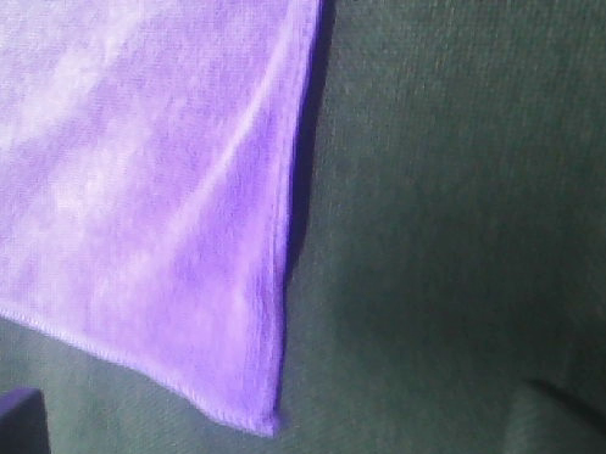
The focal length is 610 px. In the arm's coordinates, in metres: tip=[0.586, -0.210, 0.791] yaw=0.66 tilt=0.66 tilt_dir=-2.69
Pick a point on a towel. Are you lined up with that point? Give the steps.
Towel: at (104, 183)
Spot straight below the gripper: (394, 349)
Gap right in the image ≈ -0.120 m
Gap up in the image ≈ 0.036 m
Image right, in the arm's axes = (cos(yaw), sin(yaw)) = (cos(0.66), sin(0.66)) = (0.790, 0.613)
Image up, in the arm's axes = (-sin(yaw), cos(yaw)) = (-0.613, 0.790)
Move = gap right * image right + gap up * image up = -0.120 * (0.790, 0.613) + 0.036 * (-0.613, 0.790) = (-0.117, -0.045) m
Goal = tip + move = (0.586, -0.210) + (-0.117, -0.045) = (0.469, -0.255) m
Distance to move = sqrt((-0.117)^2 + (-0.045)^2) = 0.125 m
Lined up (within 0.02 m)? 0.125 >= 0.02, so no
